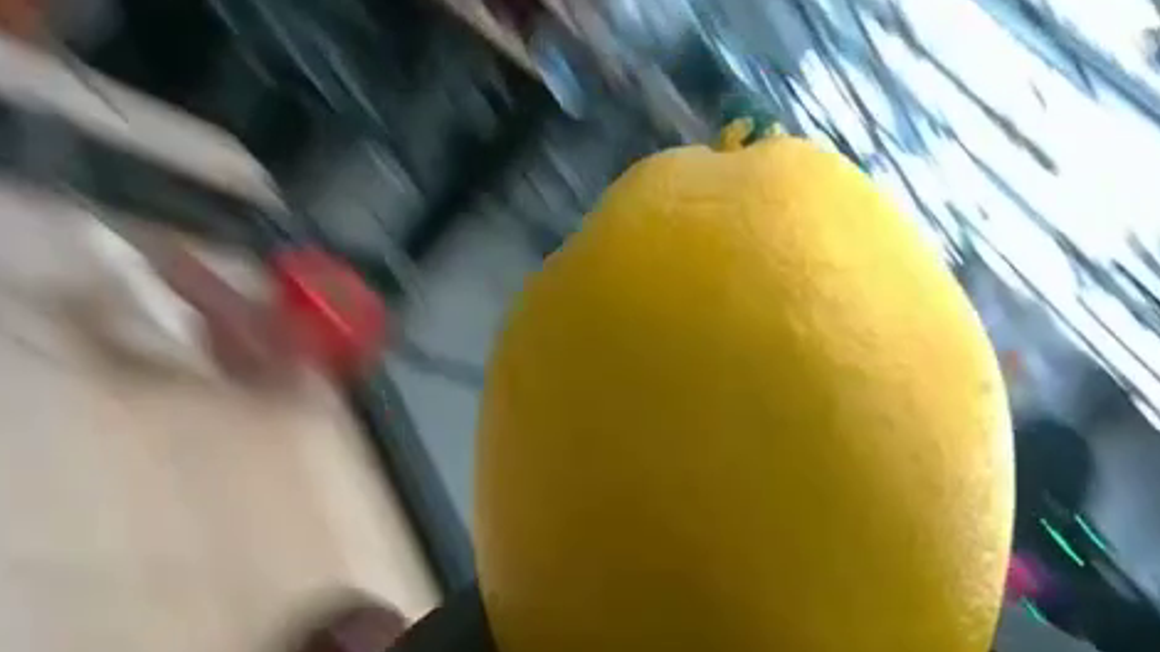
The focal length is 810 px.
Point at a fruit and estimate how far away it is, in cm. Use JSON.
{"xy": [749, 460], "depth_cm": 6.8}
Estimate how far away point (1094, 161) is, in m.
3.38
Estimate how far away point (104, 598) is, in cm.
38.9
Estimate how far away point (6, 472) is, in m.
0.39
